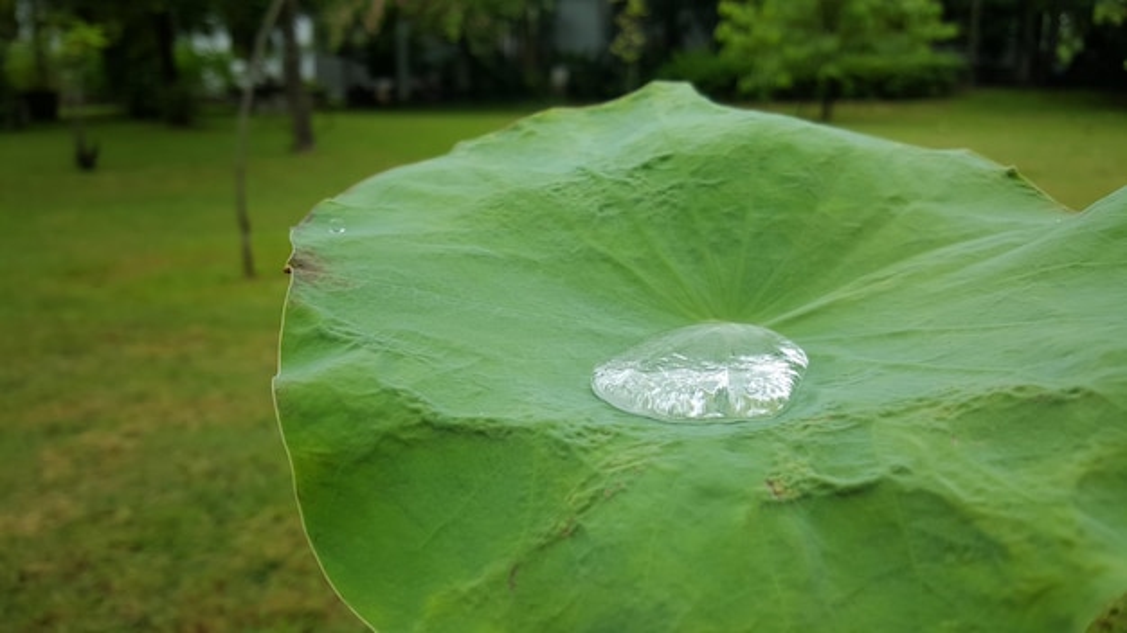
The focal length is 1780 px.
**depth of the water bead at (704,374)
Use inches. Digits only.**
20

